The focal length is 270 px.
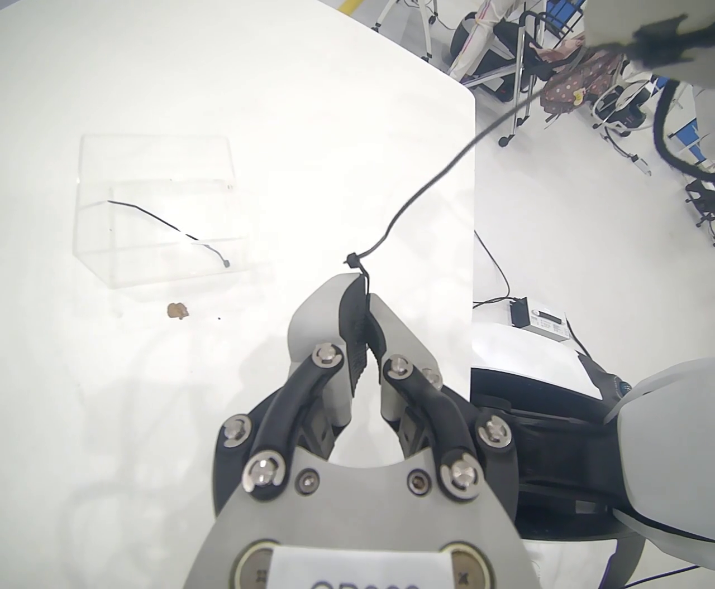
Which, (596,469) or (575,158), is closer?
(596,469)

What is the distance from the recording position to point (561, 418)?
65.3cm

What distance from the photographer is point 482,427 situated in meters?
0.073

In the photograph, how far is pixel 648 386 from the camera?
347 millimetres

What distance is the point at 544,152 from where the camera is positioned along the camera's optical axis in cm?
194.2

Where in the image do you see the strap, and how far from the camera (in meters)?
(447, 168), 0.352 meters

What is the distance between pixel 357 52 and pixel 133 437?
526mm

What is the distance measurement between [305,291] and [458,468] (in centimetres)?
18.0

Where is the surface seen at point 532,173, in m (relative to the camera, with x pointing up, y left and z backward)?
(0.825, -1.142, -1.763)

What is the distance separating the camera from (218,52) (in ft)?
0.949

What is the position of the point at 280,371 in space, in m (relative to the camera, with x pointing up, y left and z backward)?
(-0.055, 0.059, -0.190)

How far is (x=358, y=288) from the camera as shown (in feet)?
0.387

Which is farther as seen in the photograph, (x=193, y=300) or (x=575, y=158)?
(x=575, y=158)

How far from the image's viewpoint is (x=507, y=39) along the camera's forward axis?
1.432 meters

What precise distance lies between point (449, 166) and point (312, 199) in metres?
0.207

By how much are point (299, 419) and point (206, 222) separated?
0.201 metres

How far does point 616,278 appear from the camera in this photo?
163.8cm

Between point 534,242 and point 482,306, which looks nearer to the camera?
point 482,306

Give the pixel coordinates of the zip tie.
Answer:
(391, 225)
